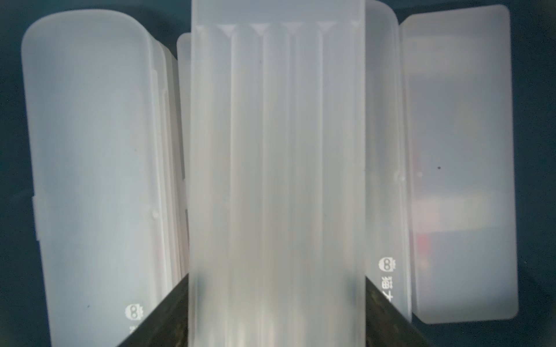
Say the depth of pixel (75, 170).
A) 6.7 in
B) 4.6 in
B
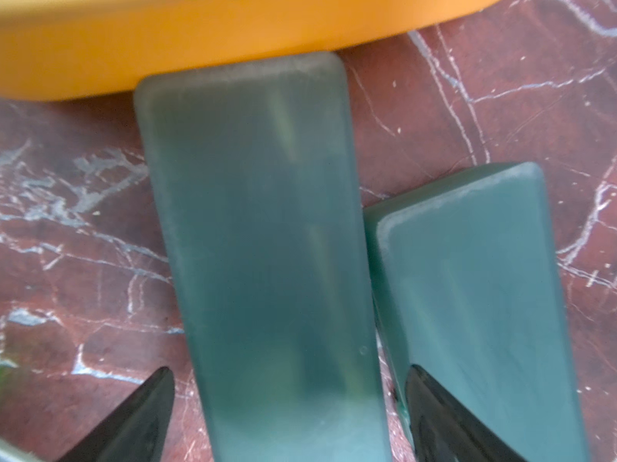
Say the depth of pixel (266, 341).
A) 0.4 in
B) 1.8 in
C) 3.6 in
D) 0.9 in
C
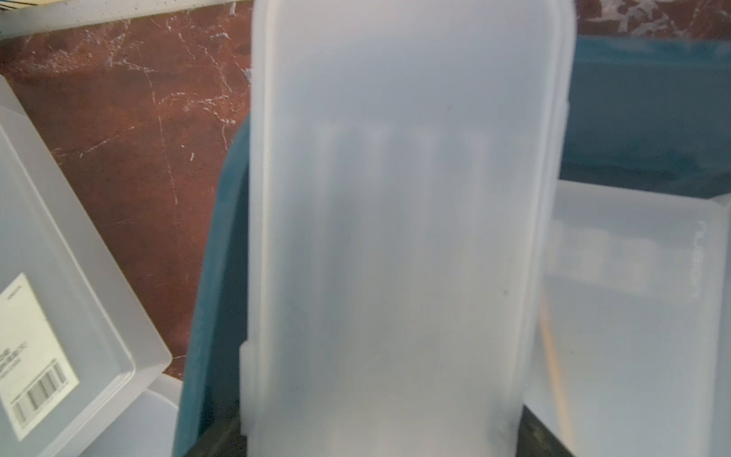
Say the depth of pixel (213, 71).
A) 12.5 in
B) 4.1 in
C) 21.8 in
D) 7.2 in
D
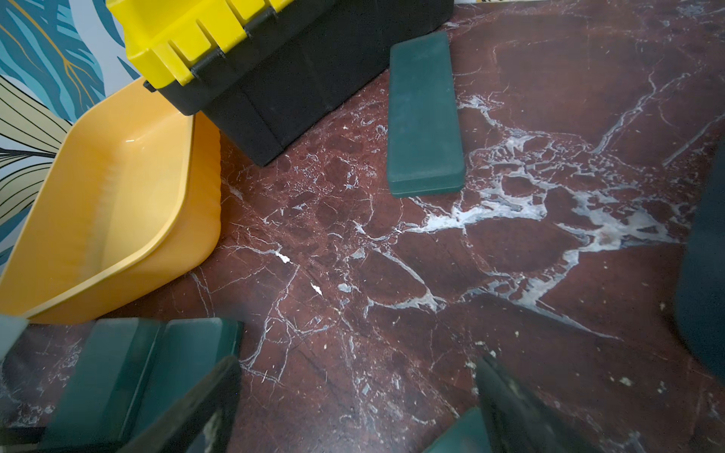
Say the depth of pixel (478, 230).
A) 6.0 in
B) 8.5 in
B
